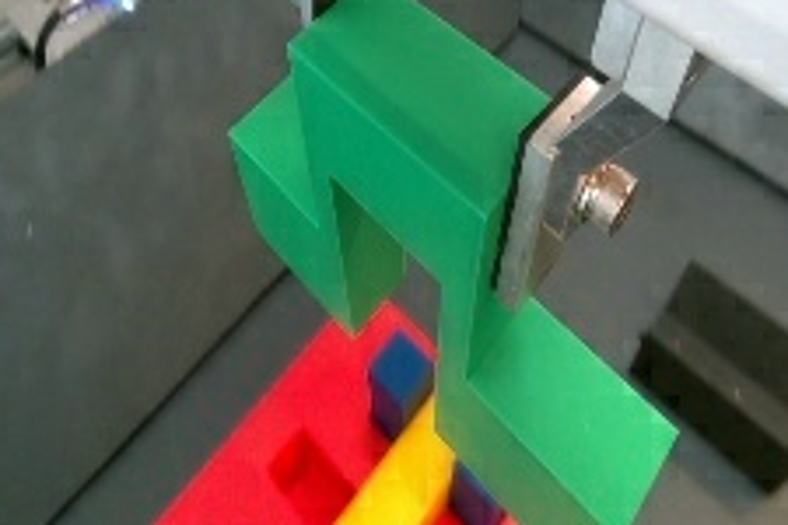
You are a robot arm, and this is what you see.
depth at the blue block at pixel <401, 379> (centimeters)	33.7
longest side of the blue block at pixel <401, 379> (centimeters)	5.2
